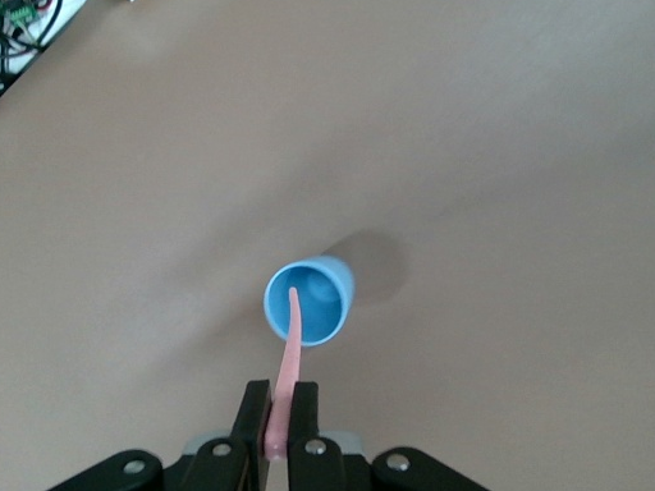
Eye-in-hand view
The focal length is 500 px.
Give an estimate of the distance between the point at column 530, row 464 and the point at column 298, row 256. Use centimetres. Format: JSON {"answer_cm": 33.9}
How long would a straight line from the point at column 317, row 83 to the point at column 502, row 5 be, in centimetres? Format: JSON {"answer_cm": 19.8}
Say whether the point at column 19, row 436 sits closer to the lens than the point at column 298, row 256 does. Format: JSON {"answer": false}
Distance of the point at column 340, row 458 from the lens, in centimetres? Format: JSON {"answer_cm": 11.6}
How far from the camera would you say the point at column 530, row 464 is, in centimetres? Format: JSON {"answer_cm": 54.7}
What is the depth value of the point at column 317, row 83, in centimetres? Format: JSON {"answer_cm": 53.2}
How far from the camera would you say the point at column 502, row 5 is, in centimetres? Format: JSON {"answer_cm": 47.8}
